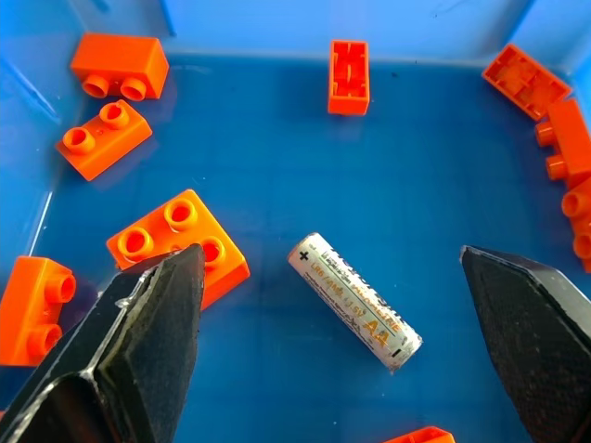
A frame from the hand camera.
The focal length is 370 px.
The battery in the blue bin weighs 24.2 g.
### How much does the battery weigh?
The battery weighs 24.2 g.

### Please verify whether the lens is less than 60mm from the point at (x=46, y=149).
No

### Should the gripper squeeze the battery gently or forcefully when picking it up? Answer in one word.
Gently

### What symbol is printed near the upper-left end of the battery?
A plus sign

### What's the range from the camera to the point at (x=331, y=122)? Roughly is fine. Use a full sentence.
The estimated depth of the point at (x=331, y=122) from the camera is 159mm.

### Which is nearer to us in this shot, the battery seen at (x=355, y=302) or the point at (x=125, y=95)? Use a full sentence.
For the battery seen at (x=355, y=302) versus the point at (x=125, y=95), closer to the camera is the battery seen at (x=355, y=302).

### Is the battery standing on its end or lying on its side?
The battery is lying on its side.

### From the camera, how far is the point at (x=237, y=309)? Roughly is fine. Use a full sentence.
The scene depth at the point at (x=237, y=309) is 127mm.

